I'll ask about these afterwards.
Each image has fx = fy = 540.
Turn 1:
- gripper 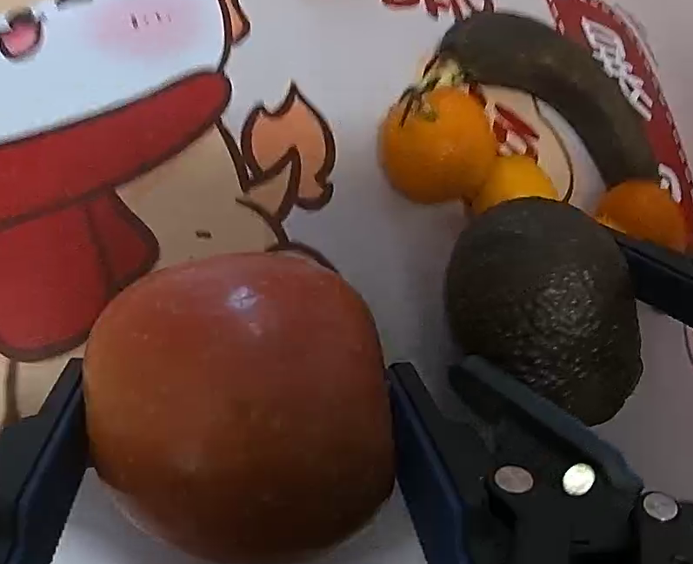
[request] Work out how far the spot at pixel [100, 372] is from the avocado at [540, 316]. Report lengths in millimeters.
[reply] approx 101 mm
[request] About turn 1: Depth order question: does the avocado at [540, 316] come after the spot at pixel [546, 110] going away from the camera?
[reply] No.
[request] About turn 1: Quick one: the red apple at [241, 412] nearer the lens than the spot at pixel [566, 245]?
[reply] Yes.
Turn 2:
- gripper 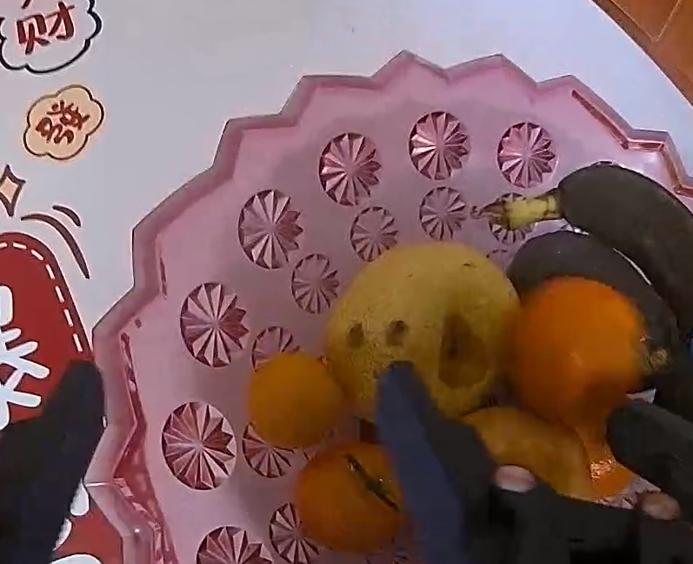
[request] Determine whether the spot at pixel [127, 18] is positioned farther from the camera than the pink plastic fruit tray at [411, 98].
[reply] Yes.
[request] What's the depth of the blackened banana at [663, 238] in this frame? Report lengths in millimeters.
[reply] 193 mm from the camera.
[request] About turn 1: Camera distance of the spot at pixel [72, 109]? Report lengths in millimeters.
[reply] About 152 mm from the camera.
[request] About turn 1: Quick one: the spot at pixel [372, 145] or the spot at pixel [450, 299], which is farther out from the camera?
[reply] The spot at pixel [372, 145] is farther.
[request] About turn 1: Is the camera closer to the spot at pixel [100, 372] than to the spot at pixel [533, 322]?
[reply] Yes.
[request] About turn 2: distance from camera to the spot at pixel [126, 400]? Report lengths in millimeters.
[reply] The depth is 142 mm.
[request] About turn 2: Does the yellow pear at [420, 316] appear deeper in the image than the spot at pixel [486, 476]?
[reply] Yes.
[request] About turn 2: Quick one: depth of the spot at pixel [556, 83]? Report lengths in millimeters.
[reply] Close to 218 mm.
